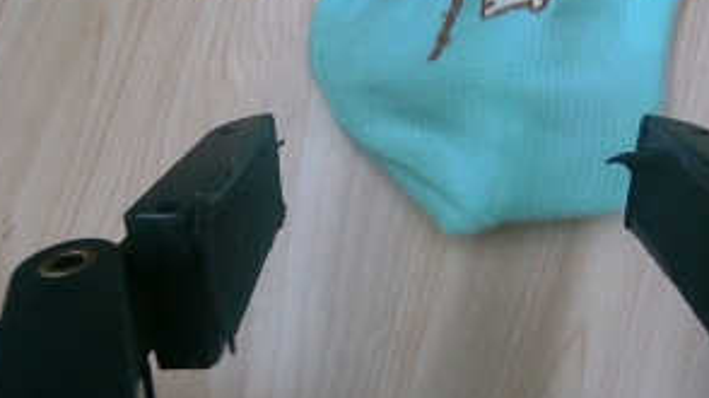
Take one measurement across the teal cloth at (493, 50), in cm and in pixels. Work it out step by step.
Actual size ≈ 12.9 cm
Edges: (312, 50), (666, 50)
Size in pixels = 666 - 312 = 354 px
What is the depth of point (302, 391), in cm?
18.5
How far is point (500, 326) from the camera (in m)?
0.178
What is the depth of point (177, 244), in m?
0.070
